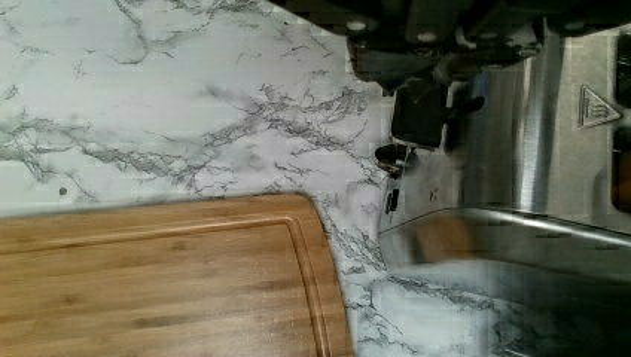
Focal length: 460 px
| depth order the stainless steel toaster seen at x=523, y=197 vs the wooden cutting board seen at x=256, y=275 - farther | the wooden cutting board |
